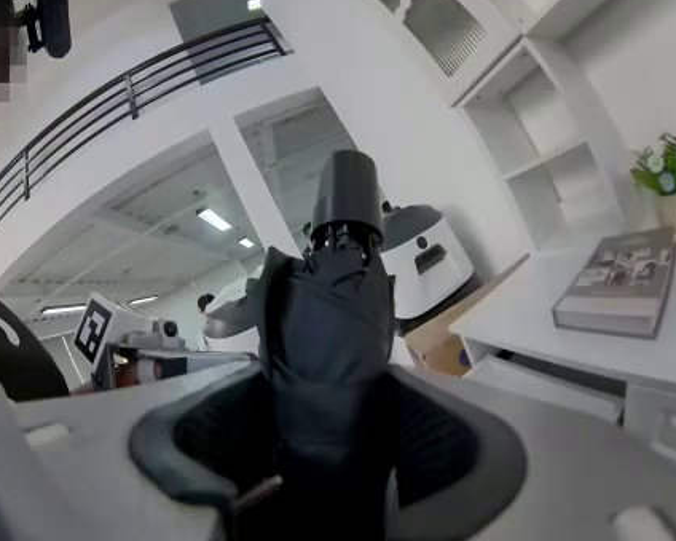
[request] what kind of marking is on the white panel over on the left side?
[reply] it has a black and white square marker printed on it, a bit like a qr code.
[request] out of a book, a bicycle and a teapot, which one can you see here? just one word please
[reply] book
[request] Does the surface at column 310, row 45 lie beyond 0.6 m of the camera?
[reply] Yep.
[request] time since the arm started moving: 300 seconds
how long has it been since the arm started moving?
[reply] 300 seconds
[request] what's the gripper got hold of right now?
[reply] it looks like it's holding a folded black umbrella between its jaws.
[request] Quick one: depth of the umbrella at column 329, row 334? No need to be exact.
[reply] Around 0.1 m.
